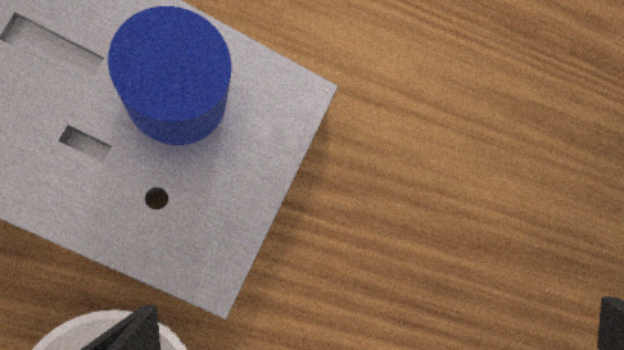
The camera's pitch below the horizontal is 76 degrees.
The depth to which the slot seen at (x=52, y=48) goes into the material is 5 mm.
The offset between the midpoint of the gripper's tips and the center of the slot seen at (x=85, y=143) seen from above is 125 mm.
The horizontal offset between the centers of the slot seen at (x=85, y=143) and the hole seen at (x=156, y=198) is 44 mm.
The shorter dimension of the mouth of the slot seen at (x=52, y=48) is 16 mm.
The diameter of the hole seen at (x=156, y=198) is 12 mm.
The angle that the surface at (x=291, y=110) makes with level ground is 0 degrees.
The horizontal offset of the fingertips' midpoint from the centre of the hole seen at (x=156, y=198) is 81 mm.
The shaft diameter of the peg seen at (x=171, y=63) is 52 mm.
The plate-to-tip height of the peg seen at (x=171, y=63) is 51 mm.
